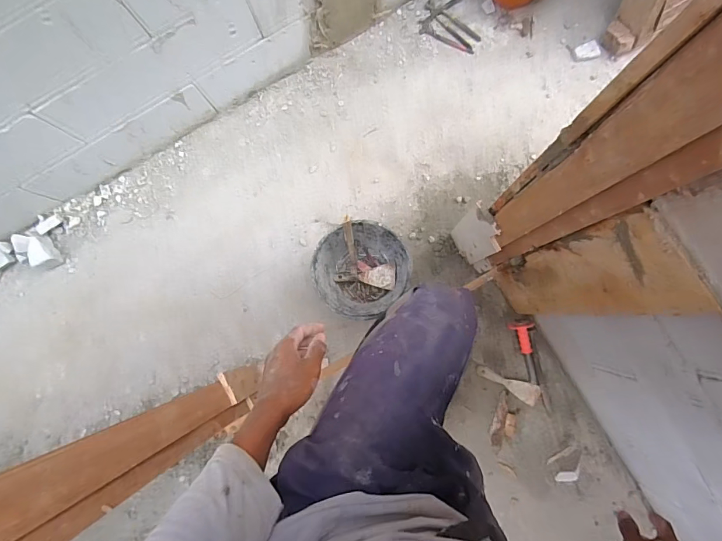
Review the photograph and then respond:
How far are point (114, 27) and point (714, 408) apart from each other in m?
1.412

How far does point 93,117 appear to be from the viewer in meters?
1.138

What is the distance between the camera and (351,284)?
135.2cm

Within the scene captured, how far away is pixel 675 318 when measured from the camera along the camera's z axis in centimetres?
61.9

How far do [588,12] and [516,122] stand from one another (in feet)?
1.380

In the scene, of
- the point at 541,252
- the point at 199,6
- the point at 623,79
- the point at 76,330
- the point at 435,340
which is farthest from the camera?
the point at 76,330

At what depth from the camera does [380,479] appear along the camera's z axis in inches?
17.73

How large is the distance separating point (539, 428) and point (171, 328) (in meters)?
1.249

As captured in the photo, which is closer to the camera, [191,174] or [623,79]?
[623,79]

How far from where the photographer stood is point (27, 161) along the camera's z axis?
118.0 cm

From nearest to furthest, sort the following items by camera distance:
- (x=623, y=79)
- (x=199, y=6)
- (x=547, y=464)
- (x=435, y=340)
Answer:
(x=623, y=79) → (x=435, y=340) → (x=199, y=6) → (x=547, y=464)

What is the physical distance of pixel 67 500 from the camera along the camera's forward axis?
1.656ft

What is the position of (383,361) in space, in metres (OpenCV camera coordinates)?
(0.029, 0.119, 0.532)

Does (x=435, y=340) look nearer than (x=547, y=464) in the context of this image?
Yes

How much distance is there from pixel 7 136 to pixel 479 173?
1.330 metres

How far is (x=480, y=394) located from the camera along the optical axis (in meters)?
1.297

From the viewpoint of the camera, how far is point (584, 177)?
0.554 meters

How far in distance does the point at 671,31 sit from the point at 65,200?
1.630 meters

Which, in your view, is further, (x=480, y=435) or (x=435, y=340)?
(x=480, y=435)

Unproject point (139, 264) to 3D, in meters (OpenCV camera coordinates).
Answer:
(-0.769, -0.019, 1.425)

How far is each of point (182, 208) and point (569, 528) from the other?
63.23 inches

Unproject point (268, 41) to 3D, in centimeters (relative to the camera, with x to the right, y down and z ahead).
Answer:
(-27.9, -69.0, 123.2)

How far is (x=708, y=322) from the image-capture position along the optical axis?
1.807 ft
